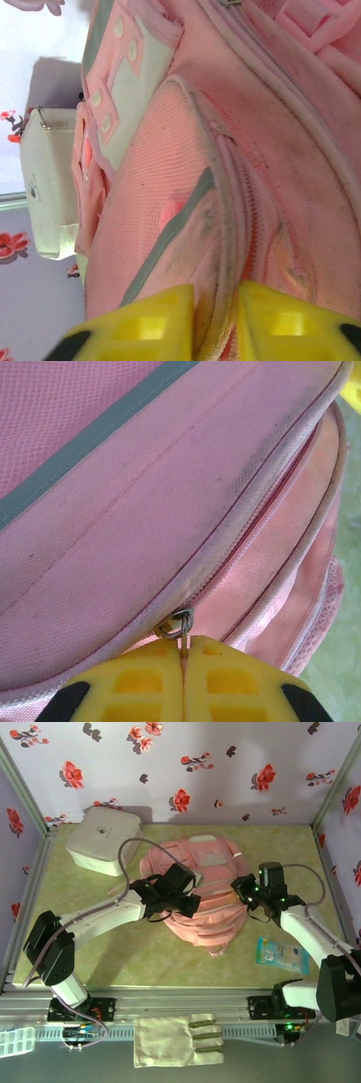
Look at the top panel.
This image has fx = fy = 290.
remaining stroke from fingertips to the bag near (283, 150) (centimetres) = 4.3
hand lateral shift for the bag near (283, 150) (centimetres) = 2.8 to the right
